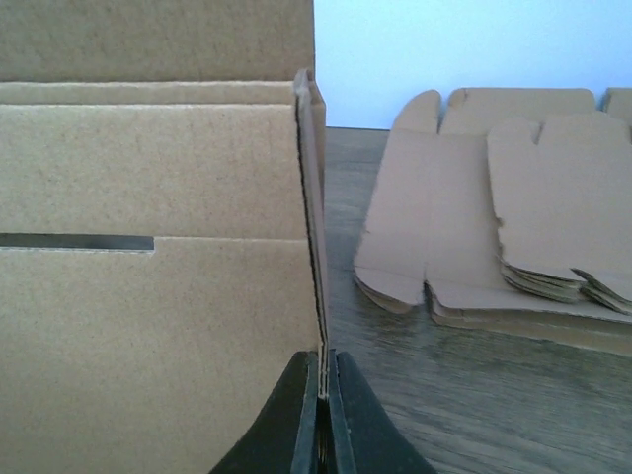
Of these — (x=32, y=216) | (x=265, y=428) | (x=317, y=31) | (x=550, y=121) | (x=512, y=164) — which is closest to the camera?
(x=265, y=428)

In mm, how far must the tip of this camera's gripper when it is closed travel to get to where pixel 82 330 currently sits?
66

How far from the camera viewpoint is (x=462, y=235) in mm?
347

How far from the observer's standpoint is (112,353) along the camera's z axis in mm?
107

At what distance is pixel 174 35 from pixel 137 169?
28 mm

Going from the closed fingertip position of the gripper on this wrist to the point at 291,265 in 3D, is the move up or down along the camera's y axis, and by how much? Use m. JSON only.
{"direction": "up", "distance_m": 0.028}

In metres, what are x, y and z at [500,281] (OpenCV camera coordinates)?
(0.147, 0.036, 0.303)

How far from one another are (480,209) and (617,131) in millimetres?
181

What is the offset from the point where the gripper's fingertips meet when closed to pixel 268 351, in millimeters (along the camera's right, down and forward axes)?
(-14, -4, 7)

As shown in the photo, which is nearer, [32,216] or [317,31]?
[32,216]

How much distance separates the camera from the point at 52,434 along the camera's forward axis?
128 mm

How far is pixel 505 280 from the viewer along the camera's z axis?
30.2cm

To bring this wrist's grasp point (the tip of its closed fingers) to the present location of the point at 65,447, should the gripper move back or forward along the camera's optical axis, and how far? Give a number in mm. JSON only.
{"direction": "forward", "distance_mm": 35}

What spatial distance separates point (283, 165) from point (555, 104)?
494 mm

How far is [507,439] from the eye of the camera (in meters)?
0.228

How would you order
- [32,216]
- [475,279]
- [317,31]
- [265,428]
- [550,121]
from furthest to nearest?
[317,31] → [550,121] → [475,279] → [32,216] → [265,428]

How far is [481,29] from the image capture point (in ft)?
1.448

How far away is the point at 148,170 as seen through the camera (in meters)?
0.081

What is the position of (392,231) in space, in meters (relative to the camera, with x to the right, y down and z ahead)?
(0.073, -0.005, 0.358)

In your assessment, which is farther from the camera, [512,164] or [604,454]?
[512,164]

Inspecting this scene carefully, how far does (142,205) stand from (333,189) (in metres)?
0.355

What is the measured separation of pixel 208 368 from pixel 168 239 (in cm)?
4.1

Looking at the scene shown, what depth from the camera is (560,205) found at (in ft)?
1.113

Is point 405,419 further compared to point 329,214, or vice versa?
point 329,214

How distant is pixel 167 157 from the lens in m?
0.079

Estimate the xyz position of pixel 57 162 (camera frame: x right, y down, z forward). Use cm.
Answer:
(-5.5, -1.6, 8.1)

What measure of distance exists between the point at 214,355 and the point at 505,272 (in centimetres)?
26.5
